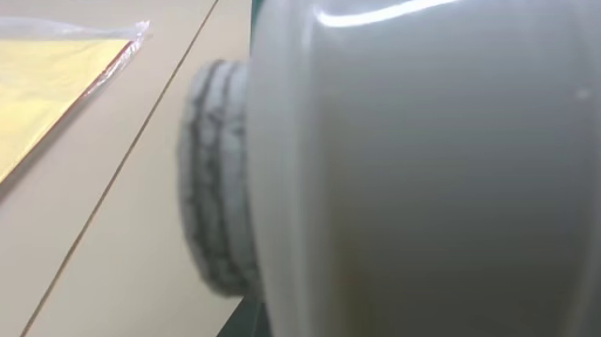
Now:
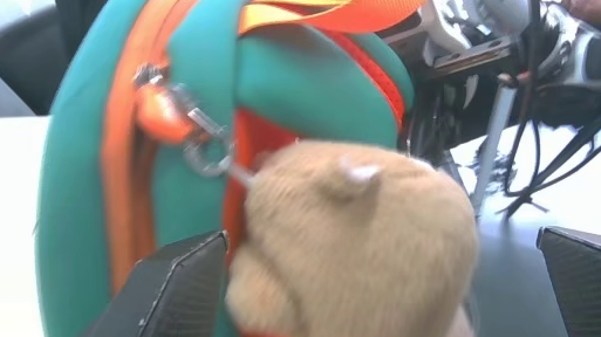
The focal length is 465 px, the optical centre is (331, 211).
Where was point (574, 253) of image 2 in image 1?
on the gripper
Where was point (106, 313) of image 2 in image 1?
on the gripper
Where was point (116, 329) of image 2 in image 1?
on the gripper
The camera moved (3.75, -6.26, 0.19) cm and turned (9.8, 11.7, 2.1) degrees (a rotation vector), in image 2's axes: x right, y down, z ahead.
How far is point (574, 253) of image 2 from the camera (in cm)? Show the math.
Match in image 1: it moves with the camera, so can't triangulate
Depth ≈ 9.2 cm
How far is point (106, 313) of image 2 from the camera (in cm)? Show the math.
Match in image 1: it moves with the camera, so can't triangulate
Depth ≈ 6.5 cm
